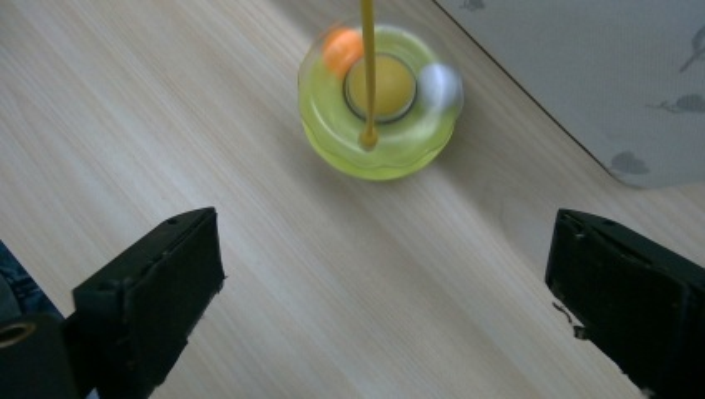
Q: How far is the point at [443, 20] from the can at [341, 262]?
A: I don't see the can anywhere in the frame.
